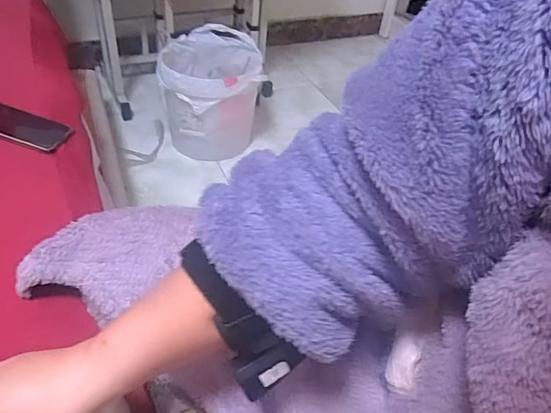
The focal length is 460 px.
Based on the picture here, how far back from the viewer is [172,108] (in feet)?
4.064

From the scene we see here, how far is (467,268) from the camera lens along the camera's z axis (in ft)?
0.893

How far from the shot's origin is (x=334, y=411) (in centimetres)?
38.8

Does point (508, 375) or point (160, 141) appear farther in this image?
point (160, 141)

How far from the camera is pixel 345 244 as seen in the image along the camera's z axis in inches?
10.99

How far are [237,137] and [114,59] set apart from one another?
564mm

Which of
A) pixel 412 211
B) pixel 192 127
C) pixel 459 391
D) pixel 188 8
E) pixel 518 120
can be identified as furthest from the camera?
pixel 188 8

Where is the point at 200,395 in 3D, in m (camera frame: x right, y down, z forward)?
(-0.067, 0.168, 0.409)

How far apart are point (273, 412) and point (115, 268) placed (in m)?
0.195

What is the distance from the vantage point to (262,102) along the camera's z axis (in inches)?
64.05

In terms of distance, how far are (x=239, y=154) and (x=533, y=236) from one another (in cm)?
114.4

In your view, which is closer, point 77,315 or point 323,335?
point 323,335

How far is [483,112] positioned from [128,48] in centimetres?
164.3

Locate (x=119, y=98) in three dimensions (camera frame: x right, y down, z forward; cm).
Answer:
(-50.0, -34.5, 145.3)

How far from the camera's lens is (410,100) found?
22.1cm

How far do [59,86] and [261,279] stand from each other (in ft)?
2.342

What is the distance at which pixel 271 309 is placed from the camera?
27.2cm

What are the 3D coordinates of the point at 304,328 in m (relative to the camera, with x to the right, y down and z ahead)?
(0.017, 0.073, 0.277)

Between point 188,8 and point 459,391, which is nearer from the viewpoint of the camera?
point 459,391

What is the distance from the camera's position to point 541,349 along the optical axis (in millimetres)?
193

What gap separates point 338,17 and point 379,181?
1.962m

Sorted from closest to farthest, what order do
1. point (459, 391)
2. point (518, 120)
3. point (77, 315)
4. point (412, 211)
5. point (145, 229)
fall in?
point (518, 120) < point (412, 211) < point (459, 391) < point (145, 229) < point (77, 315)

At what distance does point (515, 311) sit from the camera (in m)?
0.207
